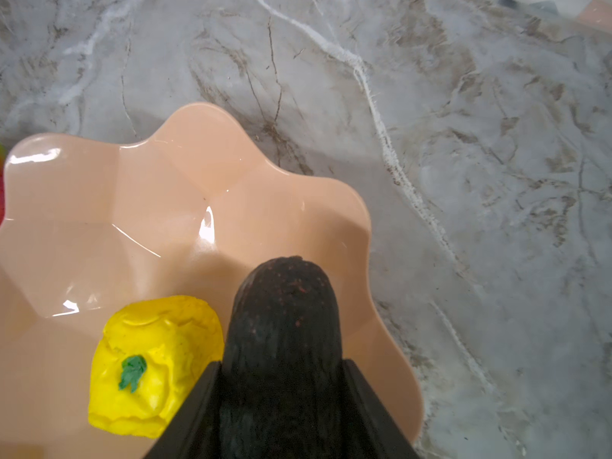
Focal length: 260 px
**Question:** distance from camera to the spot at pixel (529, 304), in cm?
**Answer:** ~21.3 centimeters

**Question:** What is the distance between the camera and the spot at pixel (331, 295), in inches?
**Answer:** ~3.7 inches

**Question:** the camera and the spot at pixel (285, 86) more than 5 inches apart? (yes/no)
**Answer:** Yes

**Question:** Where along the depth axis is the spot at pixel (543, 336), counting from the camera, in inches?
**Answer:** ~8.2 inches

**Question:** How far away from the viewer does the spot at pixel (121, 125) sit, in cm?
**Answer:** ~20.1 centimeters

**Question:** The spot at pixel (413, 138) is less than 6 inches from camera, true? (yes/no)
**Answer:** No

